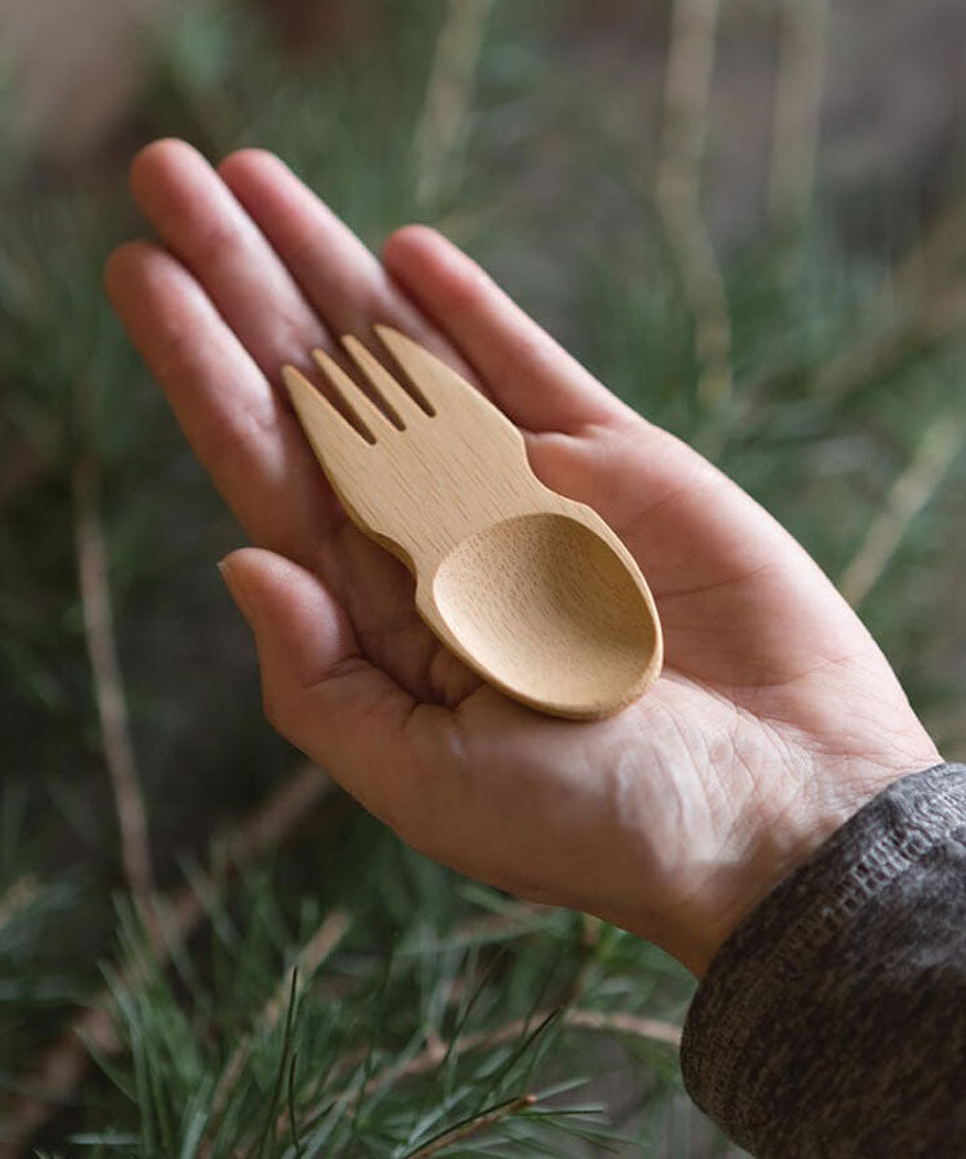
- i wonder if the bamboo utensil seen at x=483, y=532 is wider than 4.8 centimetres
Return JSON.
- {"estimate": false}
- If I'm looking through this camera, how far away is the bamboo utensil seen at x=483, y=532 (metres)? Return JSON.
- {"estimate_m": 0.343}
